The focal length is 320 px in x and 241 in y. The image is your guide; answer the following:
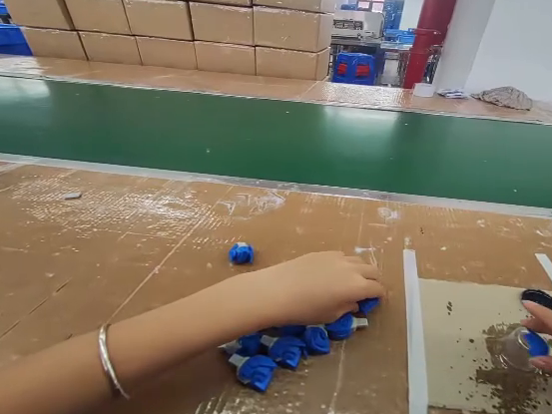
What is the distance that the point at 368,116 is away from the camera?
173.9 centimetres

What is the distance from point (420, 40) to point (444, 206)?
1727 mm

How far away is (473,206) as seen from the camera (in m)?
0.482

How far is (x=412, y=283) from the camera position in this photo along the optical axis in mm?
369

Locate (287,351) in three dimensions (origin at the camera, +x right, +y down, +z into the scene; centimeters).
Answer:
(1.5, 15.8, 31.3)

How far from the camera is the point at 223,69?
1570 millimetres

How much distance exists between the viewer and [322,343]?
319mm

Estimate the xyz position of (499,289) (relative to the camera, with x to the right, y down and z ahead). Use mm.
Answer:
(252, 125, 345)

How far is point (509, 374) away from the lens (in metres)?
0.283

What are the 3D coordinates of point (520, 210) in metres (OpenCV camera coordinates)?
(0.402, 0.015, 0.468)

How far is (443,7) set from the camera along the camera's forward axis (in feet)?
4.436

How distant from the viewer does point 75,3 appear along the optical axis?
61.67 inches

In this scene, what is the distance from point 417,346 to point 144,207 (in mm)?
424

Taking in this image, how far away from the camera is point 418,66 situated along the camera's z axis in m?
1.649

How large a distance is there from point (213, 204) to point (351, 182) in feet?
4.842
